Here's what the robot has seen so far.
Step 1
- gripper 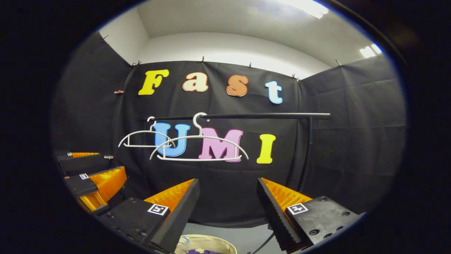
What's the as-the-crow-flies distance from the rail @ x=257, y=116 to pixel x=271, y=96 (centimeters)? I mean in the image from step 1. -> 85.8
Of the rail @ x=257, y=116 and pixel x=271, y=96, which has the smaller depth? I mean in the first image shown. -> rail @ x=257, y=116
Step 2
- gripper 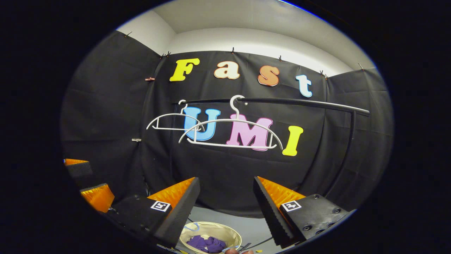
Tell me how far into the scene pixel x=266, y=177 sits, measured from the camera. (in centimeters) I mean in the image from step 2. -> 84.9
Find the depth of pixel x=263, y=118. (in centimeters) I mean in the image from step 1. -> 32.1
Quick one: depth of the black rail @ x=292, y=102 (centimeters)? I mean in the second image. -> 24.8
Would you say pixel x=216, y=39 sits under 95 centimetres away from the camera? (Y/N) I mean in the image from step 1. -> N.
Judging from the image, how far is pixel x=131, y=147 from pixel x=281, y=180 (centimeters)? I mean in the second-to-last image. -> 143.6
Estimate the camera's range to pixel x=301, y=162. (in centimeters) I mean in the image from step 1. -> 93.3
